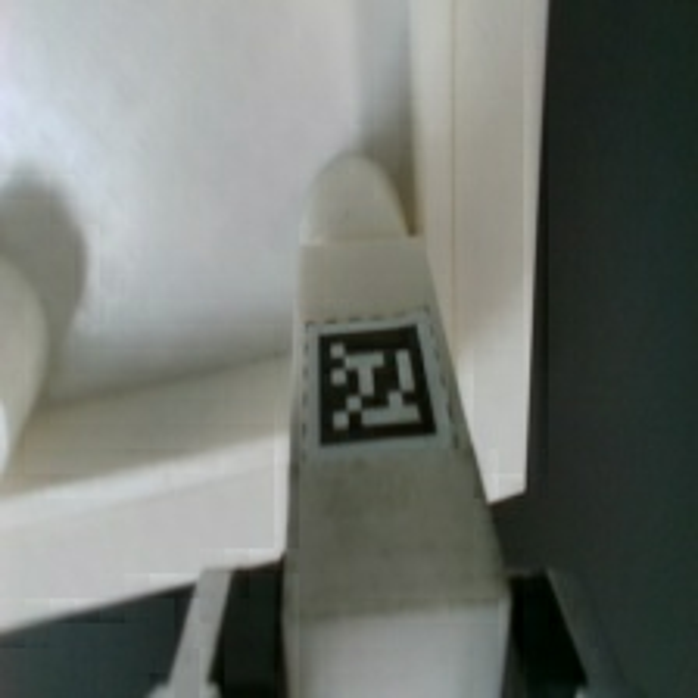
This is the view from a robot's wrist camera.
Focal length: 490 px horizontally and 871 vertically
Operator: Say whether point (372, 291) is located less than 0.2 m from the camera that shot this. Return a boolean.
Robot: True
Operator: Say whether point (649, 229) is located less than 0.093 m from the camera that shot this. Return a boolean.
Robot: False
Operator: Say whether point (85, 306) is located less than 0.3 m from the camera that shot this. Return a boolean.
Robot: True
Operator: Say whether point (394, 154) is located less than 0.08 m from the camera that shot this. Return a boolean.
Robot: False
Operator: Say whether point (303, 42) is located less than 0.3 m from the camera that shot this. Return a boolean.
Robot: True
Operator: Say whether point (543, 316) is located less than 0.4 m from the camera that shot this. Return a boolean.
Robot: True
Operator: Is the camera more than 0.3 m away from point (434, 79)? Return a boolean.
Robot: False
